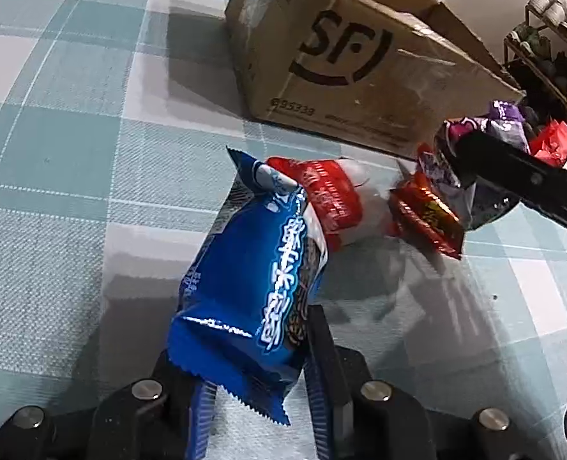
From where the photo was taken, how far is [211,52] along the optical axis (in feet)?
0.92

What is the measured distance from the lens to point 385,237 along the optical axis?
0.23m

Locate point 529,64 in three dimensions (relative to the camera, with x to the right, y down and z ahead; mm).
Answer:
(1134, -741, 1429)

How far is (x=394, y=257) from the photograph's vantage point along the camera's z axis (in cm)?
23.2

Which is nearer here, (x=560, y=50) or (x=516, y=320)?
(x=516, y=320)

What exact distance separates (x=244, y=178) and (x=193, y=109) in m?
0.13

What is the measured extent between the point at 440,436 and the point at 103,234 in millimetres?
149

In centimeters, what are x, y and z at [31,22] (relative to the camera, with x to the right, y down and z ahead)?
(-18.7, -15.5, 22.0)

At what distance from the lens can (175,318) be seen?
3.40 inches

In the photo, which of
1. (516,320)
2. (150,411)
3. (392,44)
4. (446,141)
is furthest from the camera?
(516,320)

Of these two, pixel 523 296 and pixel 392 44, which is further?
pixel 523 296

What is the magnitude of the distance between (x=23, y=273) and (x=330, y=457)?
13.3 centimetres

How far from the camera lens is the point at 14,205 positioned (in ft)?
0.48

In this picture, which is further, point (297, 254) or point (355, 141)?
point (355, 141)

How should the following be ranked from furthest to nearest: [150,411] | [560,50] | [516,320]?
1. [560,50]
2. [516,320]
3. [150,411]

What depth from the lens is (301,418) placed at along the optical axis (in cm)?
15.0

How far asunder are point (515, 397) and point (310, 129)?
22.8 centimetres

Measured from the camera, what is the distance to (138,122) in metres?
0.21

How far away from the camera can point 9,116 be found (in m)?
0.17

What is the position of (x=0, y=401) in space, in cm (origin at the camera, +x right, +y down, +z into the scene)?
(-9.8, 6.2, 10.2)

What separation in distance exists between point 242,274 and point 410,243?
17.4cm

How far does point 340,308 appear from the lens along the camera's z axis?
193 mm

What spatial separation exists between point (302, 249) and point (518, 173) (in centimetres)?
11.4
